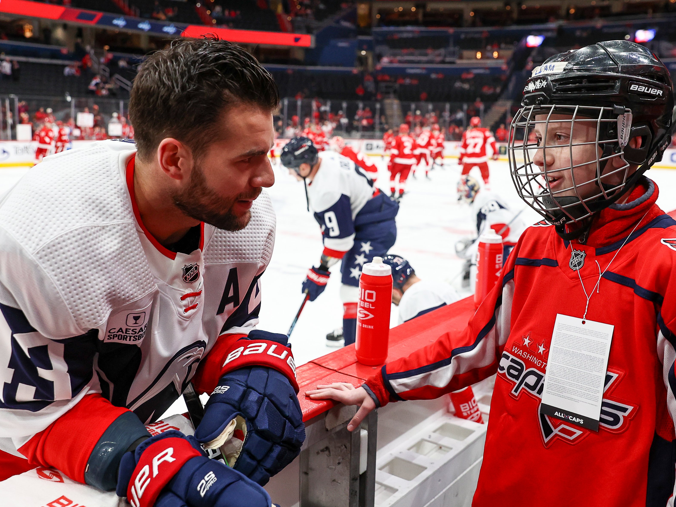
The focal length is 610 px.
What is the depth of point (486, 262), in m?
2.283
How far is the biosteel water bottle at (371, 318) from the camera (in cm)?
164.1
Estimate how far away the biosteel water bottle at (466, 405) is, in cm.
212.3
